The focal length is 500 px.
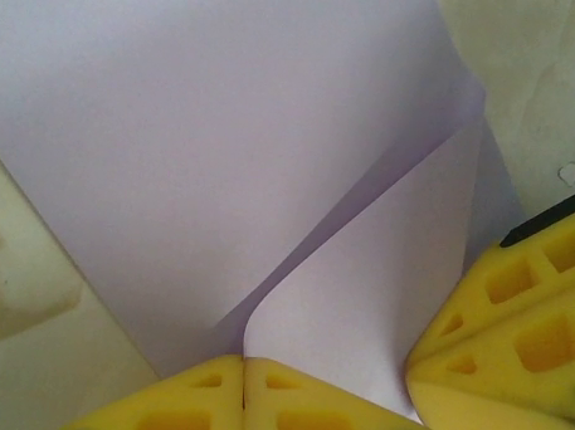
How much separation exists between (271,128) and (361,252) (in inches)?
1.31

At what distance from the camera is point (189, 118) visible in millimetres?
88

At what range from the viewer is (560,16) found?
14.1cm

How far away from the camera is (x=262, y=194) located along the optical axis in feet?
0.317

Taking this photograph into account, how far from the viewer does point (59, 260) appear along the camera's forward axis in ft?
0.257

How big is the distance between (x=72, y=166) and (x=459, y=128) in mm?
90

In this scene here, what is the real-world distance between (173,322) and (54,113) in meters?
0.042

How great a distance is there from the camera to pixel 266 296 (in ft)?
0.322

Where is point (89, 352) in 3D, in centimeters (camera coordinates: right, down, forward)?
(-3.4, 2.3, 8.2)

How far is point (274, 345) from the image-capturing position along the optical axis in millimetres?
99

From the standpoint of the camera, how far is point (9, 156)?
74 millimetres

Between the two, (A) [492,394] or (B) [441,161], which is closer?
(A) [492,394]

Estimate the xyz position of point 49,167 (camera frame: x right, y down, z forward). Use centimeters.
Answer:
(-3.9, -0.8, 7.7)

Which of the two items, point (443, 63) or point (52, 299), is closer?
point (52, 299)

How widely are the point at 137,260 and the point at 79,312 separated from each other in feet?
0.042

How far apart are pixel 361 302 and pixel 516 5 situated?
88mm

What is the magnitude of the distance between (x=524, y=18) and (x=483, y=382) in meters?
0.096

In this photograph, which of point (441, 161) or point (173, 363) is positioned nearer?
point (173, 363)

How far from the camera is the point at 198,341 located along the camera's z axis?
0.092 metres

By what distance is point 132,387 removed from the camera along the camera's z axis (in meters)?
0.086

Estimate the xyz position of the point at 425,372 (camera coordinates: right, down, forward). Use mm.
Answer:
(27, 31, 101)
